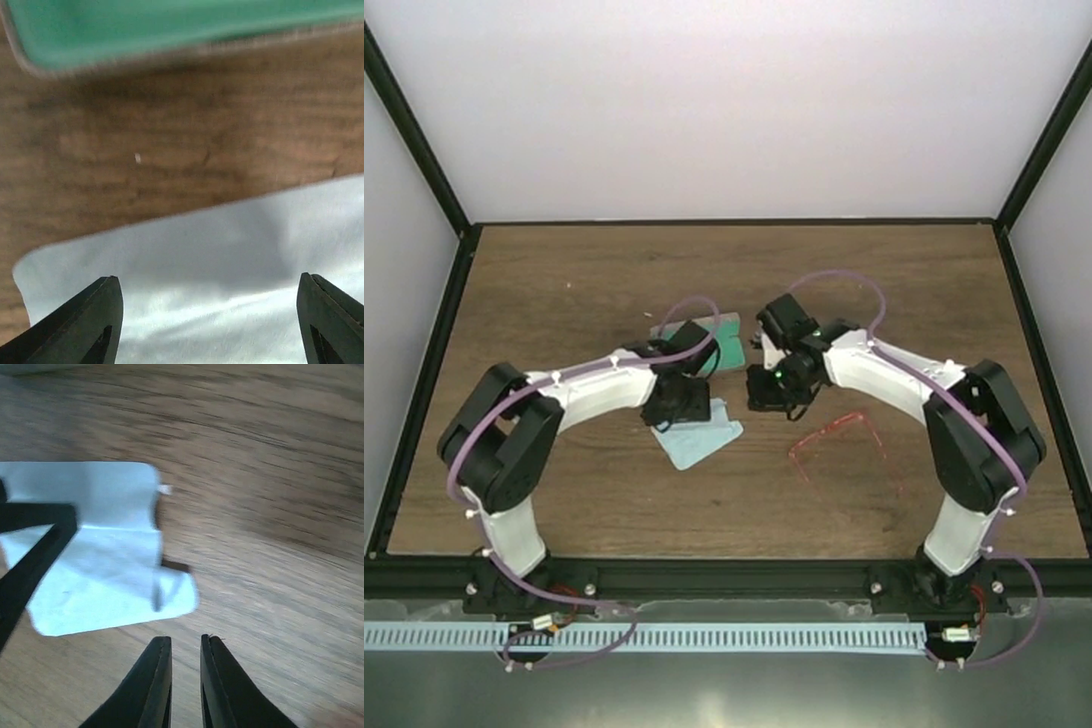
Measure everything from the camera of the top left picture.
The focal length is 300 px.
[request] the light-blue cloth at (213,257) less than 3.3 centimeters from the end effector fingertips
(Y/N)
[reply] Y.
